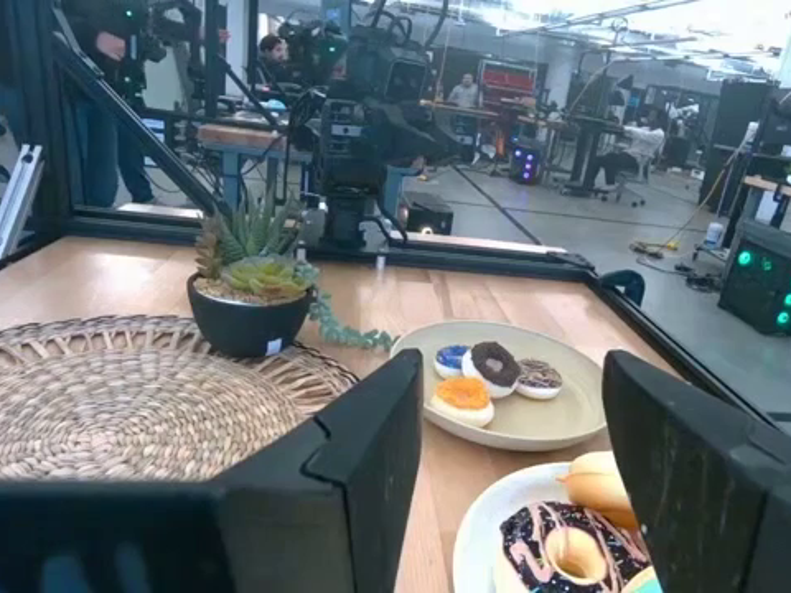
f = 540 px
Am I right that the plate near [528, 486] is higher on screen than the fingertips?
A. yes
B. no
B.
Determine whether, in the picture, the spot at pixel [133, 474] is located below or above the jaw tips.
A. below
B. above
A.
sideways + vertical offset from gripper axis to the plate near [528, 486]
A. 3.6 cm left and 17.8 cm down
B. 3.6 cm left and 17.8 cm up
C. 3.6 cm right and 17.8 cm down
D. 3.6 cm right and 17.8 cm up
C.
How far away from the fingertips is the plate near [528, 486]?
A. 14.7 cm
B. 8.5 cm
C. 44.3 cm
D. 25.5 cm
D.
